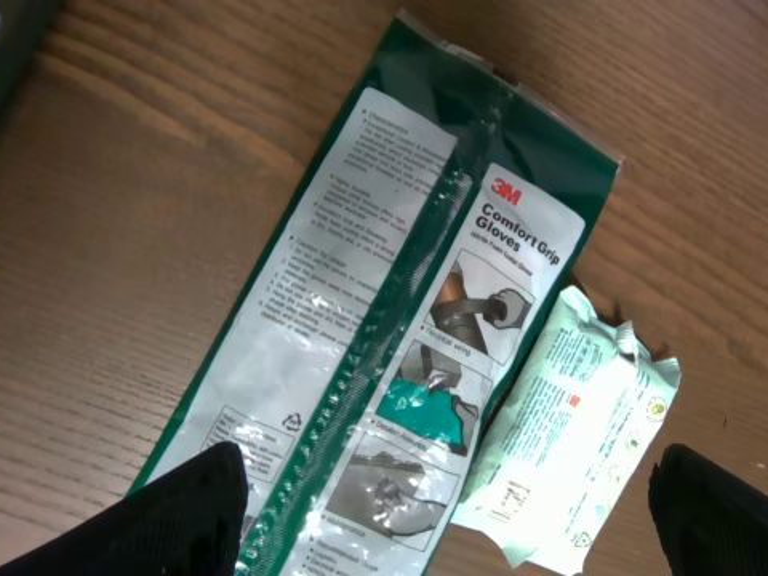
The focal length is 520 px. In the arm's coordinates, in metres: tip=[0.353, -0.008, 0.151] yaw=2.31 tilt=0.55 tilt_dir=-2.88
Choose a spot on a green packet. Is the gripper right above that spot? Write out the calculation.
Green packet: pixel (383, 325)
Spot straight below the gripper: (354, 369)
Gap right in the picture ≈ 0.013 m
Gap up in the picture ≈ 0.020 m
Picture right, in the arm's axes = (cos(yaw), sin(yaw)) = (cos(2.31), sin(2.31)) = (-0.674, 0.739)
Picture up, in the arm's axes = (-sin(yaw), cos(yaw)) = (-0.739, -0.674)
Move = gap right × picture right + gap up × picture up = 0.013 × (-0.674, 0.739) + 0.020 × (-0.739, -0.674) = (-0.024, -0.004) m
New position = tip + move = (0.353, -0.008) + (-0.024, -0.004) = (0.329, -0.012) m
Length of the move = √((-0.024)² + (-0.004)²) = 0.024 m
Lined up (within 0.02 m)? 0.024 ≥ 0.02, so no
